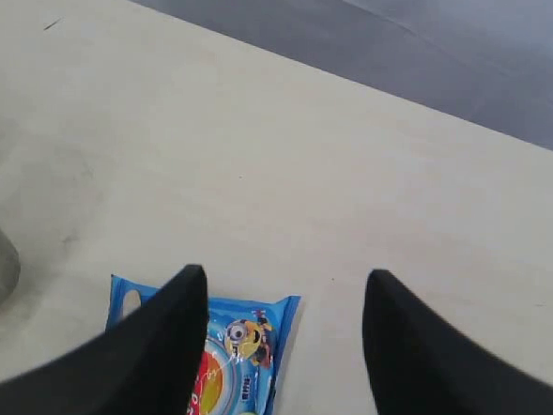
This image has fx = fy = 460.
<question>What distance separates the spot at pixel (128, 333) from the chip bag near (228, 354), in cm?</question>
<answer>~22.1 cm</answer>
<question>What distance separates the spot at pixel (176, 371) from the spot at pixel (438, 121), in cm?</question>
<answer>~44.4 cm</answer>
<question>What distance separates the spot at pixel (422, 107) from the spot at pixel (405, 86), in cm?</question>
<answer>~34.8 cm</answer>
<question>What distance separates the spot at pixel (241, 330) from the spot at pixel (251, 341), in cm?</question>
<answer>~0.9 cm</answer>
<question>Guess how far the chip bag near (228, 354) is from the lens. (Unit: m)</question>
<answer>~0.291 m</answer>
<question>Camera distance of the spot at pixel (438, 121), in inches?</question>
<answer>~18.8 in</answer>
